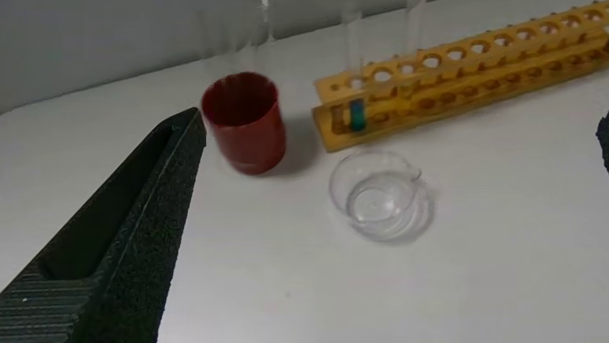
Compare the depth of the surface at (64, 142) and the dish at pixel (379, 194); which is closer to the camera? the dish at pixel (379, 194)
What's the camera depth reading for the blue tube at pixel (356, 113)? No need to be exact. ~569 mm
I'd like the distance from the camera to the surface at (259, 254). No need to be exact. ~524 mm
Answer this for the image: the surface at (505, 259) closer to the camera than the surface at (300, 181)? yep
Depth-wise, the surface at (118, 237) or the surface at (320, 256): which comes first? the surface at (118, 237)
